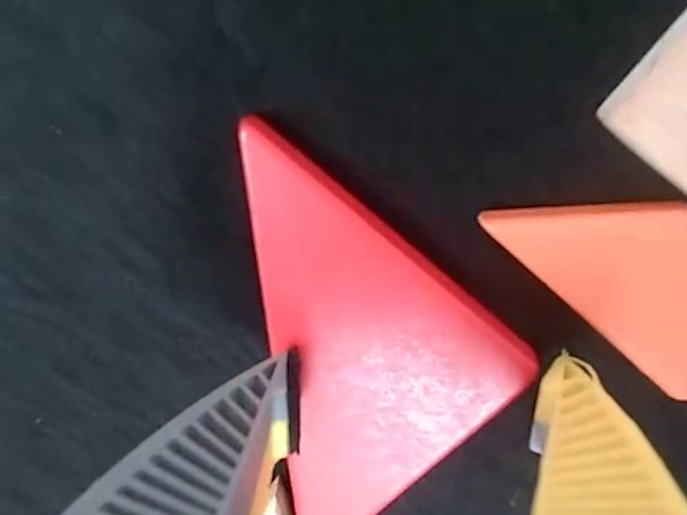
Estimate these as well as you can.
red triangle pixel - (x=357, y=354)
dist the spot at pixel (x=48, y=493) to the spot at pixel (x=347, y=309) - 78 millimeters
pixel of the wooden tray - not in this picture
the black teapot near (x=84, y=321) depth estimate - not in this picture
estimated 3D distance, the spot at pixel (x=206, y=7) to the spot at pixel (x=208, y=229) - 36 millimeters
